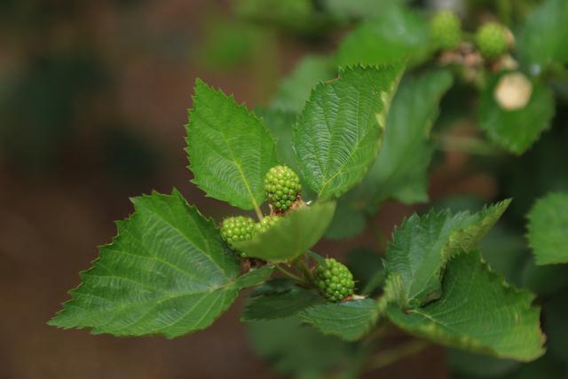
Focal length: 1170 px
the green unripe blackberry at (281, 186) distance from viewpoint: 36.4 centimetres
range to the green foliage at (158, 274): 37.2 centimetres
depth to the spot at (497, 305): 34.6 centimetres
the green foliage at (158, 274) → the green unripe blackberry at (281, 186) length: 4.9 centimetres
